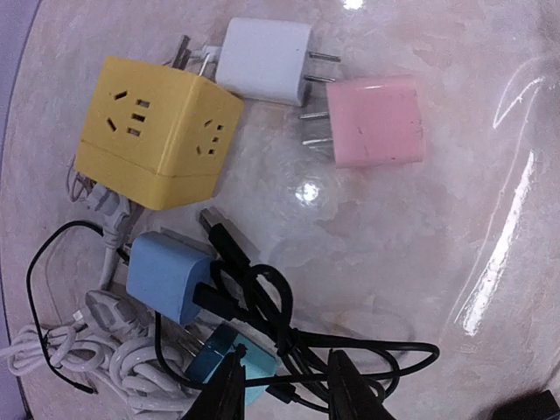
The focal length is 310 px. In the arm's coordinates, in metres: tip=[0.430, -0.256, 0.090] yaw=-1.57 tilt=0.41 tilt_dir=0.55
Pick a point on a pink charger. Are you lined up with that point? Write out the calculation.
Pink charger: pixel (374, 111)
Where the gripper would land: (314, 285)
Offset right in the picture ≈ 0.031 m
Offset up in the picture ≈ 0.090 m
Picture right, in the arm's axes = (cos(yaw), sin(yaw)) = (cos(-1.57), sin(-1.57)) = (0.001, -1.000)
Picture up, in the arm's axes = (-sin(yaw), cos(yaw)) = (1.000, 0.001)
Move = offset right × picture right + offset up × picture up = 0.031 × (0.001, -1.000) + 0.090 × (1.000, 0.001) = (0.090, -0.031) m
Target = tip + move = (0.430, -0.256) + (0.090, -0.031) = (0.520, -0.287) m
Length of the move = √(0.090² + (-0.031)²) = 0.095 m
Lined up (within 0.02 m)? 0.095 ≥ 0.02, so no
